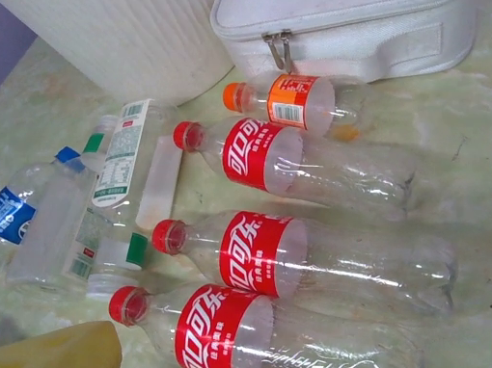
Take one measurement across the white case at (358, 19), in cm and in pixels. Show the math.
Physical size ≈ 25.0 cm
Edges: (211, 19), (476, 19)
Size in pixels = 476 - 211 = 265 px
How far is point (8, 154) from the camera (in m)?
0.535
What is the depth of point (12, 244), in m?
0.438
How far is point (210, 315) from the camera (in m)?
0.252
